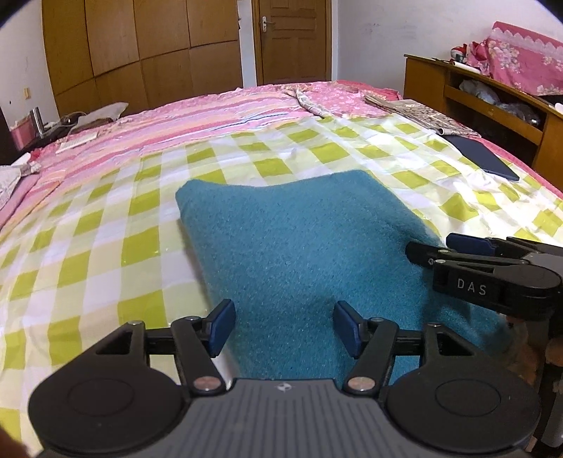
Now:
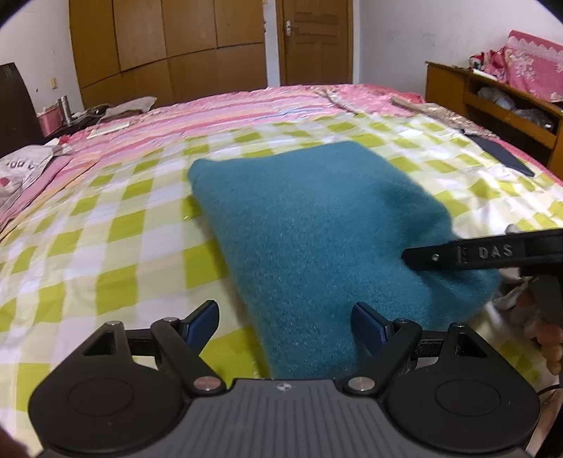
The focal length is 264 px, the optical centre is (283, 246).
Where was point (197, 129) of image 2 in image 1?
[156, 143]
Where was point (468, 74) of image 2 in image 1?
[449, 67]
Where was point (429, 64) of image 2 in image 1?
[408, 57]
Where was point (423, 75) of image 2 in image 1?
[402, 68]
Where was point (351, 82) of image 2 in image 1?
[328, 77]
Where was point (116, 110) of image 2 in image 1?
[88, 118]
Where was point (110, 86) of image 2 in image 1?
[84, 91]
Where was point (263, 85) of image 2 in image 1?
[234, 85]
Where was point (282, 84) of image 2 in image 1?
[257, 81]
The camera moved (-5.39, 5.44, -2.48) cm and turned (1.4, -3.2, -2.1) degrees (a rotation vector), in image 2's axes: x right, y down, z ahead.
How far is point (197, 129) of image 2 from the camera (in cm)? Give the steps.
Match in image 1: (156, 143)
Lens distortion: too large to triangulate
Depth by eye ≈ 64.6 cm
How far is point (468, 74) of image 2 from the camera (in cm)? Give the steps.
Match in image 1: (449, 67)
Lens distortion: too large to triangulate
Depth by eye ≈ 95.5 cm
